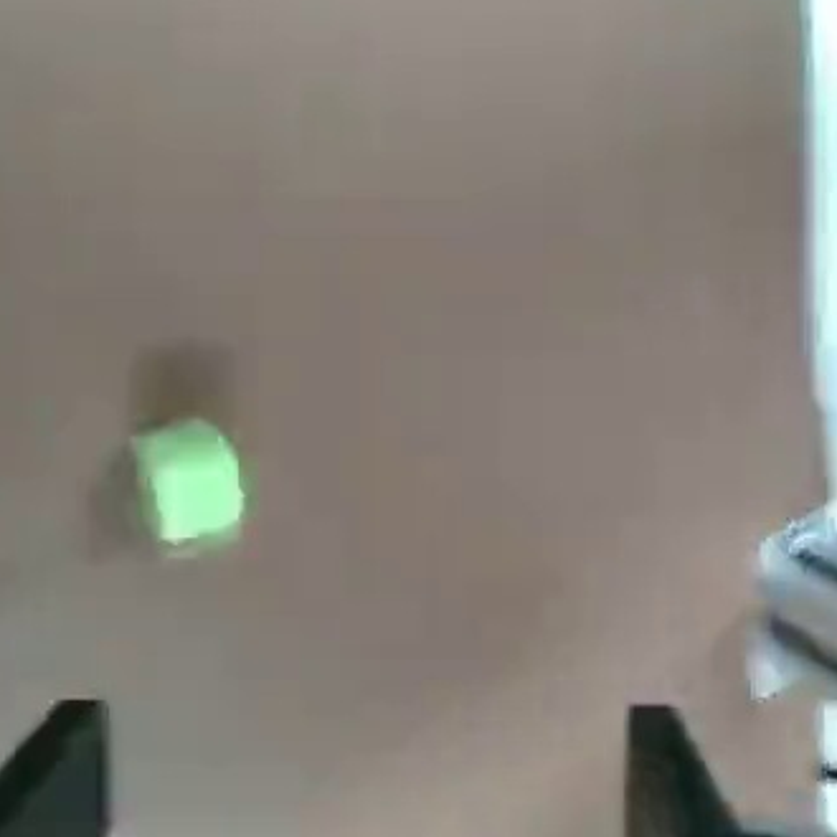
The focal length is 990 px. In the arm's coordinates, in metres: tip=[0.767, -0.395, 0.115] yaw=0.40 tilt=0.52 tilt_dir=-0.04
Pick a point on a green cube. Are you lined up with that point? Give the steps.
Green cube: pixel (188, 485)
Spot straight below the gripper: (208, 495)
Error right in the picture ≈ -0.004 m
Error up in the picture ≈ 0.003 m
Picture right, in the arm's axes = (cos(yaw), sin(yaw)) = (cos(0.40), sin(0.40)) = (0.921, 0.389)
Picture up, in the arm's axes = (-sin(yaw), cos(yaw)) = (-0.389, 0.921)
Move = error right * picture right + error up * picture up = -0.004 * (0.921, 0.389) + 0.003 * (-0.389, 0.921) = (-0.005, 0.001) m
New position = tip + move = (0.767, -0.395) + (-0.005, 0.001) = (0.762, -0.394) m
Length of the move = sqrt((-0.005)^2 + 0.001^2) = 0.005 m
Lined up (within 0.02 m)? 0.005 < 0.02, so yes
